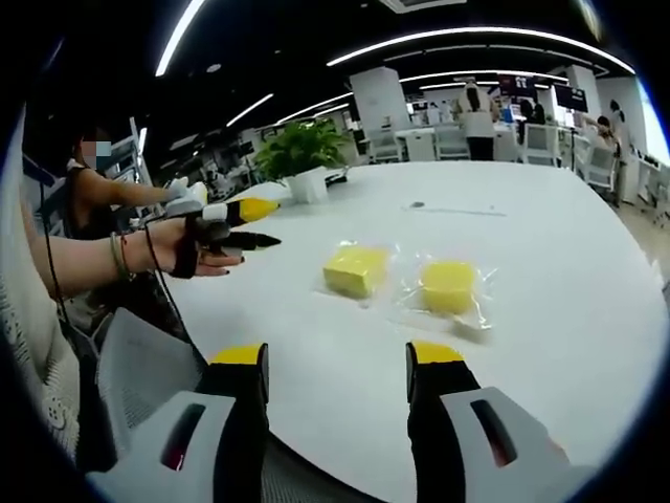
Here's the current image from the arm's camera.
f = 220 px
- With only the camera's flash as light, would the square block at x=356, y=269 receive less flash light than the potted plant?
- no
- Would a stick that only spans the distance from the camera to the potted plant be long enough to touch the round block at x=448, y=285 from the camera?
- yes
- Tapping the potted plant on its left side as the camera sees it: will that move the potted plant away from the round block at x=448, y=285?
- no
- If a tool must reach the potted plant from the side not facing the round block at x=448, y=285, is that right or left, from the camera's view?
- left
